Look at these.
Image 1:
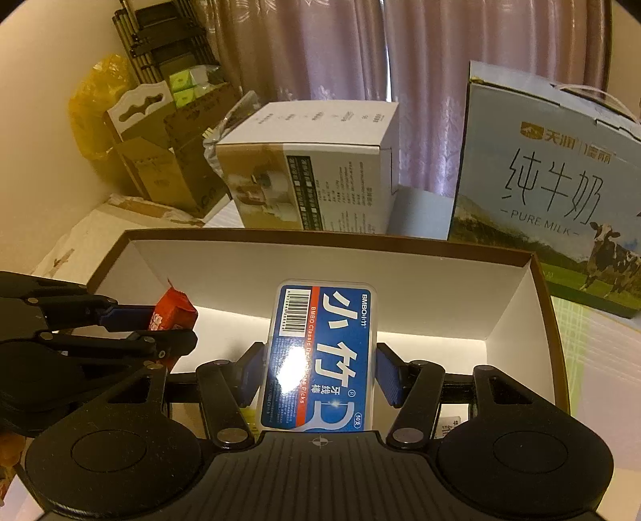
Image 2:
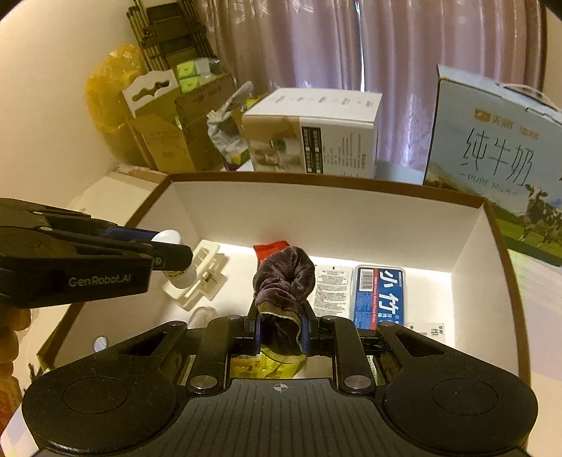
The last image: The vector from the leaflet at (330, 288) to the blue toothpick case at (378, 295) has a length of 6.2 cm.
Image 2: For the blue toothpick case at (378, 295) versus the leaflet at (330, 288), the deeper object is the leaflet.
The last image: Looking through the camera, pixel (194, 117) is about 90.0 cm away.
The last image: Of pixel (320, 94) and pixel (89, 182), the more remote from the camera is pixel (89, 182).
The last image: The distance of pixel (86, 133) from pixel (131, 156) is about 32.5 cm.
